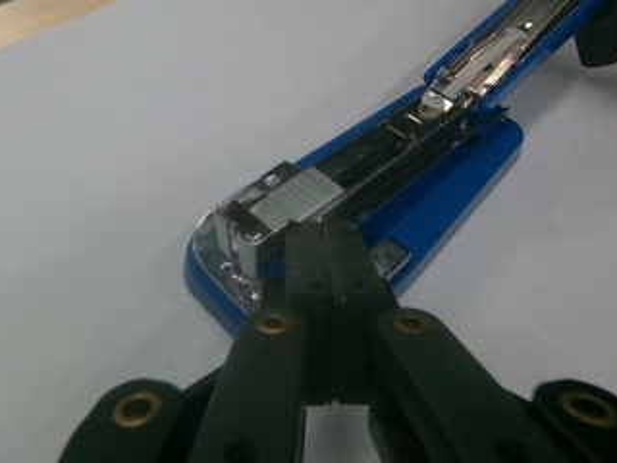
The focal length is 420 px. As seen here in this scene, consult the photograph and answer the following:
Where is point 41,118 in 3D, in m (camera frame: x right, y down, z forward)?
(-0.115, -0.049, 0.172)

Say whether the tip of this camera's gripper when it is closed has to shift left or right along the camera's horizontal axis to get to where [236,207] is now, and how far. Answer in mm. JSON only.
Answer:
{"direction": "left", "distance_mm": 18}

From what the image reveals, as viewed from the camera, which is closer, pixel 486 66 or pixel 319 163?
pixel 319 163

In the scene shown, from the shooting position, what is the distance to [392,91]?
194mm

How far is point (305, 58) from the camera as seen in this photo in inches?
8.17

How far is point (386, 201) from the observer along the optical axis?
0.408ft

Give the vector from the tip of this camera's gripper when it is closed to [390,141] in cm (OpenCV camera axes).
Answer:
(2.3, -3.4, 1.4)

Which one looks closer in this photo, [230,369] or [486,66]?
[230,369]

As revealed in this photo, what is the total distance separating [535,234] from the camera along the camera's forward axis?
0.149 metres

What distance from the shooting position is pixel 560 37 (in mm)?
170

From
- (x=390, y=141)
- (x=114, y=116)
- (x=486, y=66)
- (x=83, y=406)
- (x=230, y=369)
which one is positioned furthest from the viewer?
(x=114, y=116)

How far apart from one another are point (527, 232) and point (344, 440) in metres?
0.095

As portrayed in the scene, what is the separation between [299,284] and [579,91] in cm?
19.2

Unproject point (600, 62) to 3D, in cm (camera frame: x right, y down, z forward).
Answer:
(12.6, -7.3, 19.0)

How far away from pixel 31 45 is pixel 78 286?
0.154 m

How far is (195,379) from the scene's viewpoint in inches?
4.43

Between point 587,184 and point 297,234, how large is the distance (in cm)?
13.4

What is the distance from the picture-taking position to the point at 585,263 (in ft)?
0.471

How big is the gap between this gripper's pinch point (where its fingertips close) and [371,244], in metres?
0.021

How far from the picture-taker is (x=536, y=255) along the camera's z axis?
0.472 ft

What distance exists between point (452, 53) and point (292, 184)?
0.094 m

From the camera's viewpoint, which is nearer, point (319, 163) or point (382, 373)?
point (382, 373)

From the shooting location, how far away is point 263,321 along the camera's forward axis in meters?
0.071

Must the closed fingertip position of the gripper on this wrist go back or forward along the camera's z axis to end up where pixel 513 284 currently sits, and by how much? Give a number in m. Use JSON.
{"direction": "forward", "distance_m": 0.023}

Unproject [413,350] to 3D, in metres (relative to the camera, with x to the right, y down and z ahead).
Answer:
(0.016, 0.018, 0.065)

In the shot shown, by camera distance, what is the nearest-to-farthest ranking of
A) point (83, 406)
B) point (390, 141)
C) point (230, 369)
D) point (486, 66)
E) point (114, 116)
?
point (230, 369)
point (83, 406)
point (390, 141)
point (486, 66)
point (114, 116)

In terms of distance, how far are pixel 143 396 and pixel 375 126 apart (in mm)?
102
